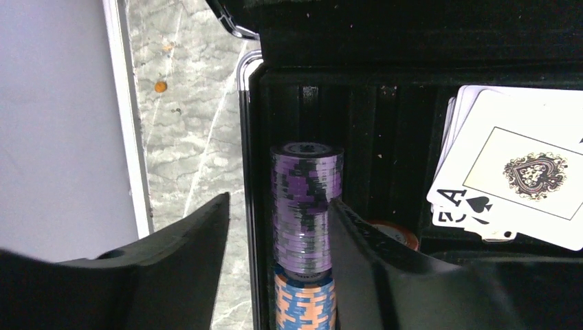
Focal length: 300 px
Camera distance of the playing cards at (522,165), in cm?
14.9 cm
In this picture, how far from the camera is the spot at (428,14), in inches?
4.8 in
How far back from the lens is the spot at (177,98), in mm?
192 mm
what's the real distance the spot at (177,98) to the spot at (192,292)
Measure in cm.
13.8 cm
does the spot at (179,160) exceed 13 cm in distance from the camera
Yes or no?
Yes
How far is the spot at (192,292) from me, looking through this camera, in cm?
9.2 cm
